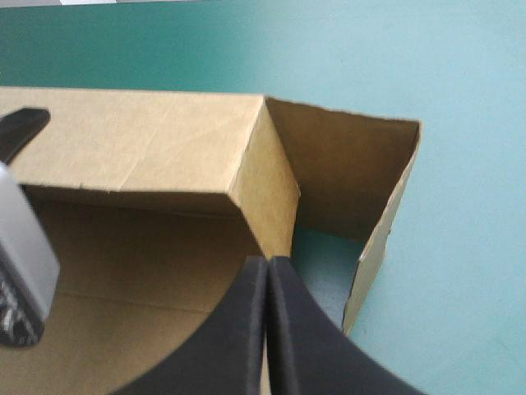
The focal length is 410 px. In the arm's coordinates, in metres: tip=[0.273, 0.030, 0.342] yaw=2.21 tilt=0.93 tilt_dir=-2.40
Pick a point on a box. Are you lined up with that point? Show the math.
Box: at (140, 221)
Spot straight below the gripper: (299, 385)
Error right in the image ≈ -0.168 m
Error up in the image ≈ 0.156 m
Image right, in the arm's axes = (cos(yaw), sin(yaw)) = (cos(2.21), sin(2.21)) = (-0.597, 0.803)
Image up, in the arm's axes = (-sin(yaw), cos(yaw)) = (-0.803, -0.597)
Move = error right * image right + error up * image up = -0.168 * (-0.597, 0.803) + 0.156 * (-0.803, -0.597) = (-0.025, -0.228) m
New position = tip + move = (0.273, 0.030) + (-0.025, -0.228) = (0.248, -0.198) m
Length of the move = sqrt((-0.025)^2 + (-0.228)^2) = 0.229 m
Lined up (within 0.02 m)? 0.229 >= 0.02, so no
